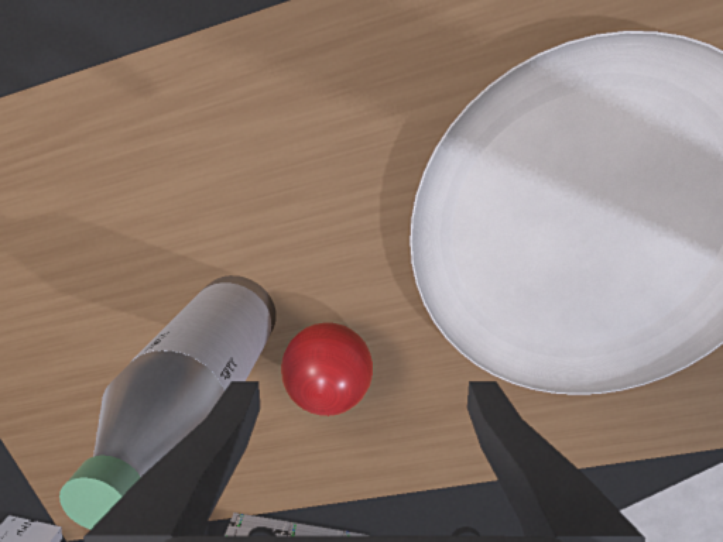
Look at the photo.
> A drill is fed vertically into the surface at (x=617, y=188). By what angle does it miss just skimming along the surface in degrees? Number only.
90
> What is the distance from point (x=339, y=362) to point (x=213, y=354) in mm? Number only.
84
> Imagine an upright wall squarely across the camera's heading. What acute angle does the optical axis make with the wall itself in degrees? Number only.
22
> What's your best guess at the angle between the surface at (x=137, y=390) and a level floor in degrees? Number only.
64
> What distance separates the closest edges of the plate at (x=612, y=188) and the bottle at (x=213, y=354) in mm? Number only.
112
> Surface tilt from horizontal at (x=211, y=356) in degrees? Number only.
90
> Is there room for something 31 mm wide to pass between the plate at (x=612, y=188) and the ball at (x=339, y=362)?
Yes
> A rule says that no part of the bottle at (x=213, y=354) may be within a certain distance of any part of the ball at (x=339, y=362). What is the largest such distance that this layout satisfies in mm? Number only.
16
